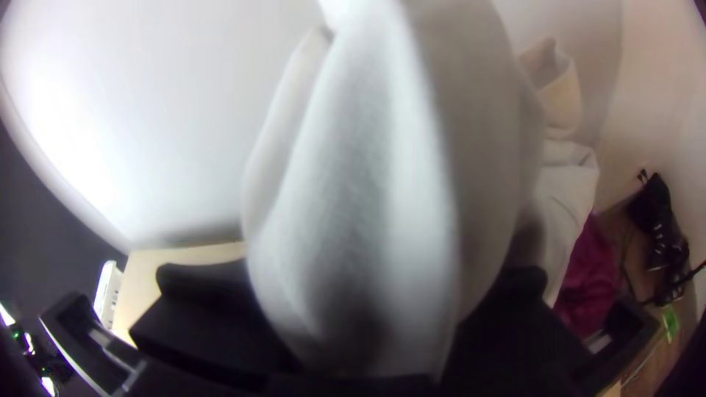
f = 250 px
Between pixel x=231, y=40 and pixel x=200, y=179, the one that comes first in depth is pixel x=231, y=40.
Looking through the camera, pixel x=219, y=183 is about 49.9 centimeters away.
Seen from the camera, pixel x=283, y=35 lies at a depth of 28.8 centimeters.
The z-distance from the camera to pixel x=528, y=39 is 28.2 centimeters.
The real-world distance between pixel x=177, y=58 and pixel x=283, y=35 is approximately 17.7 centimeters.
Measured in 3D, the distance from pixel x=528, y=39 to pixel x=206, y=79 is 50.1 centimeters.
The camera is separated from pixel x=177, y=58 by 28.9 centimeters.
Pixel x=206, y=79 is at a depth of 32.3 centimeters.
